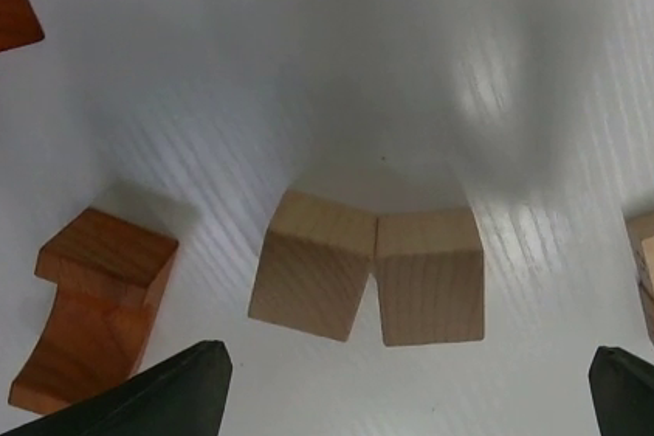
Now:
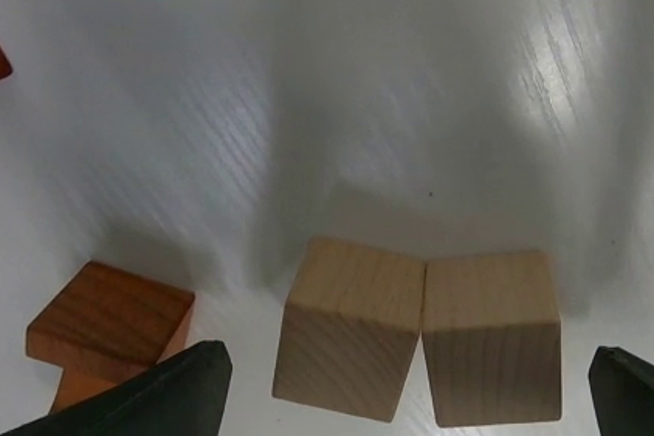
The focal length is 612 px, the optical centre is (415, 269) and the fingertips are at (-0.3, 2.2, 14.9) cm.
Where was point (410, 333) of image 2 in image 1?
[366, 259]
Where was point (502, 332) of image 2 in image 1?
[439, 259]
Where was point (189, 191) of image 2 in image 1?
[184, 150]
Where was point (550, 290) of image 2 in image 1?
[476, 232]
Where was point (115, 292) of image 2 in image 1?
[112, 232]
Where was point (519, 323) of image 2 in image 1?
[453, 251]
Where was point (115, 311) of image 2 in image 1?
[113, 245]
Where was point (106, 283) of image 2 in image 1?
[103, 225]
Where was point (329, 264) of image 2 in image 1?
[301, 208]
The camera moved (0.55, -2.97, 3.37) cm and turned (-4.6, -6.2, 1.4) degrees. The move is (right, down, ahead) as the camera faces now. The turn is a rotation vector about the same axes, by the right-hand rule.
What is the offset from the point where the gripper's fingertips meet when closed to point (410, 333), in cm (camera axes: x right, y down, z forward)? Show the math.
In image 1: (366, 259)
Lens distortion: small
With the camera's turn undone = (366, 259) rotated by (4.6, 6.2, -1.4) degrees = (431, 210)
Disparity in y = 210 − 333 = -123 px
Pixels from centre = 210 − 269 = -59 px
Depth = (focal length × move down − pixels from centre × move ahead) / disparity = (612 × (-2.97) − (-59) × 3.37) / (-123) = (-1817.64 − (-198.83)) / (-123) = -1618.81 / (-123) = 13.2 cm
Right of the camera = (x − centre x) × depth / focal length = (410 − 415) × 13.2 / 612 = -0.1 cm
Down from the camera = (y − centre y) × depth / focal length = (333 − 269) × 13.2 / 612 = 1.4 cm
Offset = (right, down, depth) − fingertips = (-0.1, 1.4, 13.2) − (-0.3, 2.2, 14.9) = (0.2, -0.8, -1.7) cm
Between the fingers? maybe
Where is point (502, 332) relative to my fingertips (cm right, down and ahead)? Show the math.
In image 1: (439, 259)
Lens distortion: small
With the camera's turn undone = (439, 259) rotated by (4.6, 6.2, -1.4) degrees = (505, 208)
Disparity in y = 208 − 332 = -124 px
Pixels from centre = 208 − 269 = -61 px
Depth = (focal length × move down − pixels from centre × move ahead) / disparity = (612 × (-2.97) − (-61) × 3.37) / (-124) = (-1817.64 − (-205.57)) / (-124) = -1612.07 / (-124) = 13.0 cm
Right of the camera = (x − centre x) × depth / focal length = (502 − 415) × 13.0 / 612 = 1.8 cm
Down from the camera = (y − centre y) × depth / focal length = (332 − 269) × 13.0 / 612 = 1.3 cm
Offset = (right, down, depth) − fingertips = (1.8, 1.3, 13.0) − (-0.3, 2.2, 14.9) = (2.1, -0.9, -1.9) cm
Between the fingers? no
